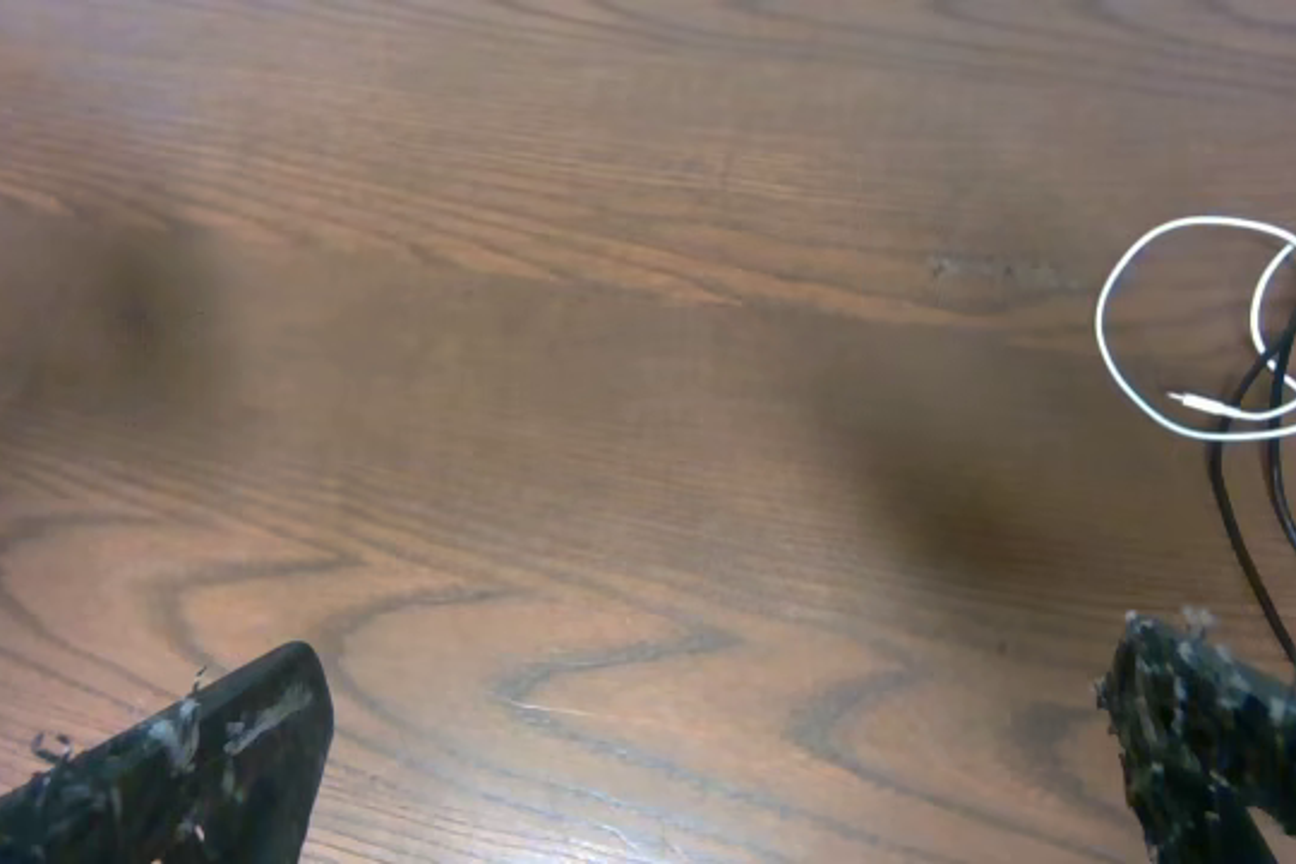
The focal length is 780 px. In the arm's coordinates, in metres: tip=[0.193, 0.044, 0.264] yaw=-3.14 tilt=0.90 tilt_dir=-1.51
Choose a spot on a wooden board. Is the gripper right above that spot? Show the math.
Wooden board: pixel (519, 361)
Where the gripper would land: (744, 790)
Error right in the image ~ -0.122 m
Error up in the image ~ 0.217 m
Image right, in the arm's axes = (cos(yaw), sin(yaw)) = (cos(-3.14), sin(-3.14)) = (-1.000, -0.002)
Image up, in the arm's axes = (-sin(yaw), cos(yaw)) = (0.002, -1.000)
Move = error right * image right + error up * image up = -0.122 * (-1.000, -0.002) + 0.217 * (0.002, -1.000) = (0.122, -0.217) m
Goal = tip + move = (0.193, 0.044) + (0.122, -0.217) = (0.315, -0.173) m
Length of the move = sqrt(0.122**2 + (-0.217)**2) = 0.249 m
Lined up (within 0.02 m)? 0.249 >= 0.02, so no
